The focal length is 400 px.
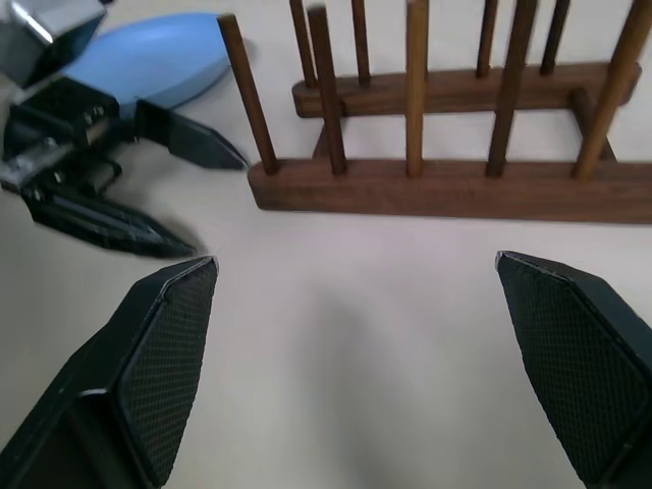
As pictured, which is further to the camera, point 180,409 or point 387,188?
point 387,188

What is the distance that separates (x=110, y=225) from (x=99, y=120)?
59mm

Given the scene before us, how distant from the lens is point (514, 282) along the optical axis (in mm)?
93

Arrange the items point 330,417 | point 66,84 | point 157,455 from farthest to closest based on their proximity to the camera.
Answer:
1. point 66,84
2. point 330,417
3. point 157,455

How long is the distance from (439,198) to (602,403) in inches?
5.45

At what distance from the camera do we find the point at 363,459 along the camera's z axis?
13.5 centimetres

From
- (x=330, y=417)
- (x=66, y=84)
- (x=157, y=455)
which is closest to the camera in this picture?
(x=157, y=455)

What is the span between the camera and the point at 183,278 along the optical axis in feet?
0.265

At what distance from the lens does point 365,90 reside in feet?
0.887

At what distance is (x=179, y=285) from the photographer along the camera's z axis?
0.256 ft

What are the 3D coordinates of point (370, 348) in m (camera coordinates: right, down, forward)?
(0.019, 0.042, 0.161)

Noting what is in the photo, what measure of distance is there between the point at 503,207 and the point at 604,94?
59 mm

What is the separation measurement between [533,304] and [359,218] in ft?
0.427

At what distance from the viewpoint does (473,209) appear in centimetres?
19.3

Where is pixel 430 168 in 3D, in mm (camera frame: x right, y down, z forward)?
(53, -37, 197)

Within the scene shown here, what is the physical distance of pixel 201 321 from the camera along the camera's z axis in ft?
0.294

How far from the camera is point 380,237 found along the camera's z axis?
7.78 inches

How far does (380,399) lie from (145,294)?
104mm

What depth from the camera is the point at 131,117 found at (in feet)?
0.803

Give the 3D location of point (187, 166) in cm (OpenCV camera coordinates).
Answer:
(-8.8, -5.1, 26.4)

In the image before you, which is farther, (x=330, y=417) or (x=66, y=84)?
(x=66, y=84)

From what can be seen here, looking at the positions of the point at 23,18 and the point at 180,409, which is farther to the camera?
the point at 23,18

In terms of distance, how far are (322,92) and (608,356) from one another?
0.501 ft
